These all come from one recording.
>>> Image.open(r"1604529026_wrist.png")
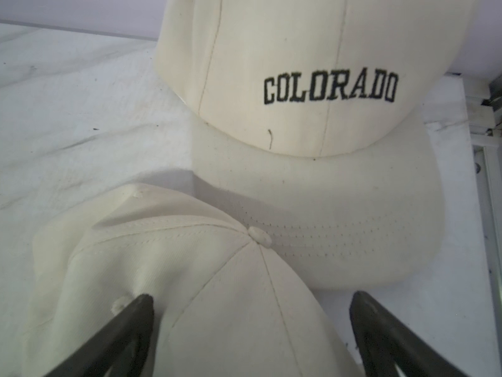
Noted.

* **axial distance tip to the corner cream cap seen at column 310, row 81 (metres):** 0.062
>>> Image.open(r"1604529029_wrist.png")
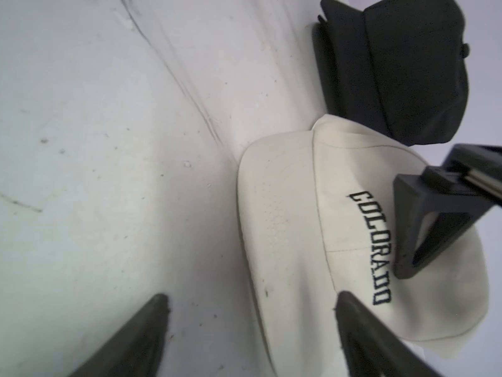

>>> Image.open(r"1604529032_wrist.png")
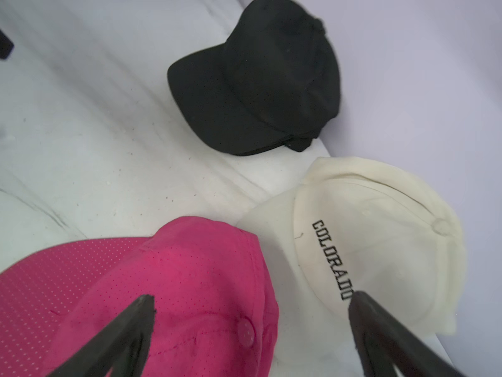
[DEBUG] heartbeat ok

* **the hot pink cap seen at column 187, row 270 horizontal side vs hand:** left
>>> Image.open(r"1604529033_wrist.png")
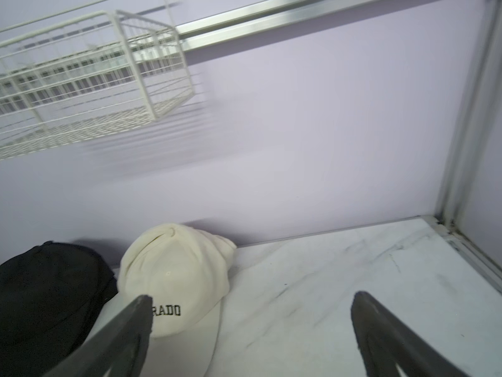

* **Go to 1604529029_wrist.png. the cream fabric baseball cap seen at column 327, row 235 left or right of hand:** right
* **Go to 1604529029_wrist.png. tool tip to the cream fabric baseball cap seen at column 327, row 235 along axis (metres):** 0.069
